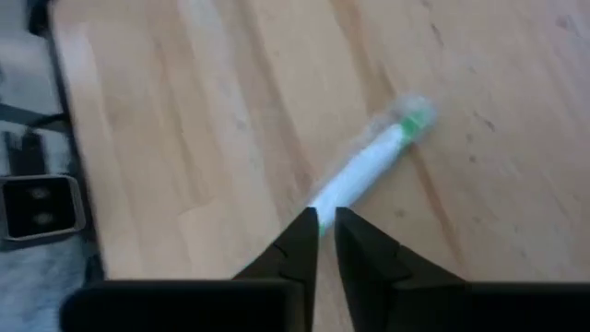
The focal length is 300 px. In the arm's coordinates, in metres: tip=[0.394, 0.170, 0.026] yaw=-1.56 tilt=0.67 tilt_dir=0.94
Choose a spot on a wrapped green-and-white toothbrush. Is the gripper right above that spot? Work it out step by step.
Wrapped green-and-white toothbrush: pixel (370, 168)
Going straight down, the gripper lands at: (348, 211)
Error right in the image: about 0.011 m
Error up in the image: about 0.018 m
Image right, in the arm's axes = (cos(yaw), sin(yaw)) = (cos(-1.56), sin(-1.56)) = (0.011, -1.000)
Image up, in the arm's axes = (-sin(yaw), cos(yaw)) = (1.000, 0.011)
Move = error right * image right + error up * image up = 0.011 * (0.011, -1.000) + 0.018 * (1.000, 0.011) = (0.018, -0.011) m
New position = tip + move = (0.394, 0.170) + (0.018, -0.011) = (0.412, 0.159) m
Distance to move = sqrt(0.018^2 + (-0.011)^2) = 0.021 m
Lined up (within 0.02 m)? 0.021 >= 0.02, so no
